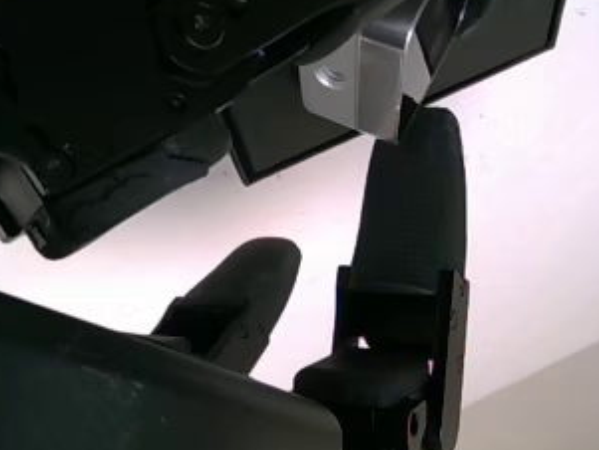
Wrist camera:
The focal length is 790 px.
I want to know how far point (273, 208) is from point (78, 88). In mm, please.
200 millimetres

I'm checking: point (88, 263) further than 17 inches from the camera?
no

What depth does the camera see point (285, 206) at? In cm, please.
28.2 centimetres

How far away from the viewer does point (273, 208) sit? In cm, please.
28.0 centimetres

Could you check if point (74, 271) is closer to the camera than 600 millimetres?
yes

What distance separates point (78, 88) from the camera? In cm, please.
8.1 centimetres

